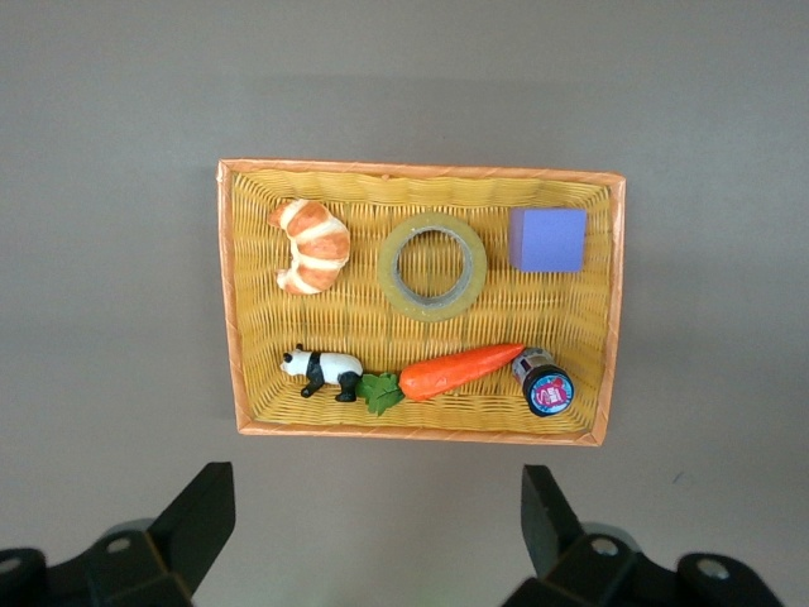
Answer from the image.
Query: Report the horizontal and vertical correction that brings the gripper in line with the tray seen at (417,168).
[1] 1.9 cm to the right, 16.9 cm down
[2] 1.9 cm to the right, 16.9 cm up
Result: [2]
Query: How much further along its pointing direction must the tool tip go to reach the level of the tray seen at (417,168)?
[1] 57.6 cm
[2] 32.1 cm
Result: [2]
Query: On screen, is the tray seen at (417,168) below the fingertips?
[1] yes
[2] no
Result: [2]
